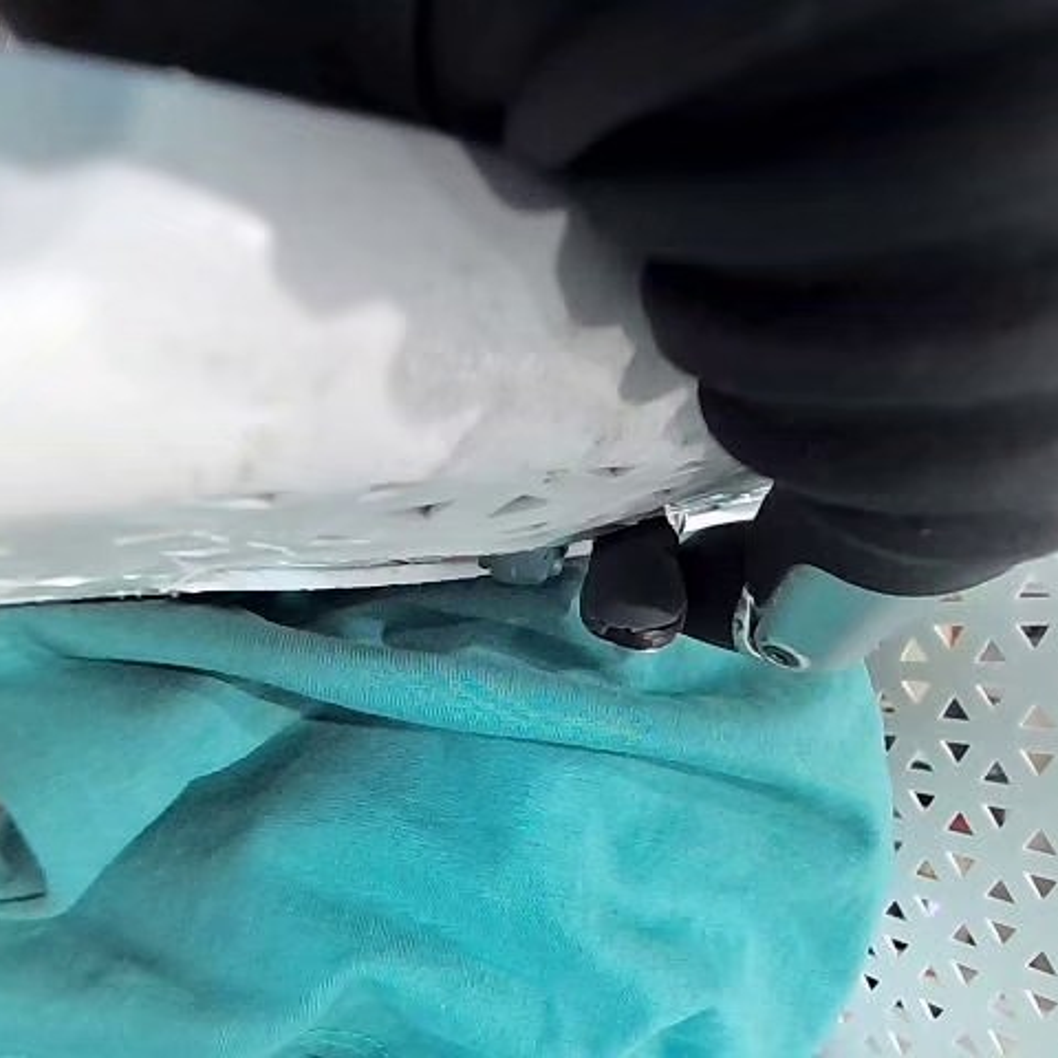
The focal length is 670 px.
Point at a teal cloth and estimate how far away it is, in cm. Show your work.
Position in the image: (349, 860)
Opposite edges: (5, 812), (889, 812)
Span in pixels = 889 - 5 = 884 px
Actual span ≈ 14.5 cm
Distance = focal length × actual span / span in pixels = 670 × 14.5 / 884 = 11.0 cm
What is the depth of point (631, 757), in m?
0.117
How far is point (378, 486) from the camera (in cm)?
6.4
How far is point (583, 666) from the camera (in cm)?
11.7
